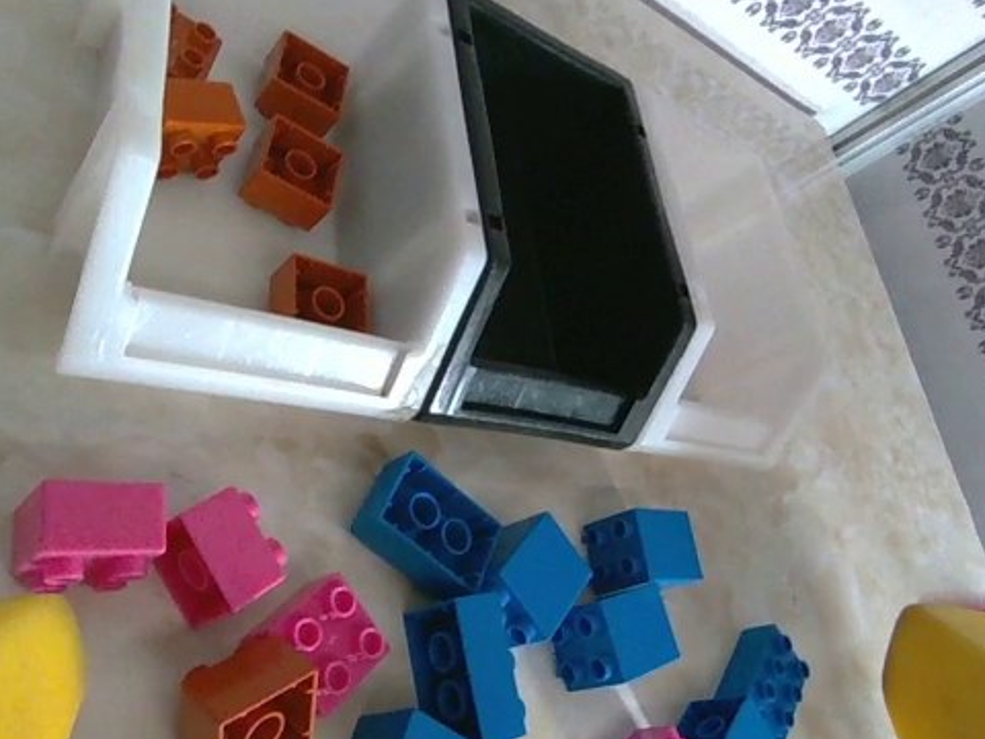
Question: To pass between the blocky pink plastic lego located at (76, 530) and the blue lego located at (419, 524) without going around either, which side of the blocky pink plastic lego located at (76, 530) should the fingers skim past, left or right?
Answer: Right.

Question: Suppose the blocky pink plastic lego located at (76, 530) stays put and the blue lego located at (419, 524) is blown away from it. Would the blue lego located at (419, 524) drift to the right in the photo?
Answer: Yes.

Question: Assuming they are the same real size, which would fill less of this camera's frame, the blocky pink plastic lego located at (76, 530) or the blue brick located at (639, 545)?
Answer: The blue brick.

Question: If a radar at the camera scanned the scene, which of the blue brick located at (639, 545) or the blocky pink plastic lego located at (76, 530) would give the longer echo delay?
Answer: The blue brick.

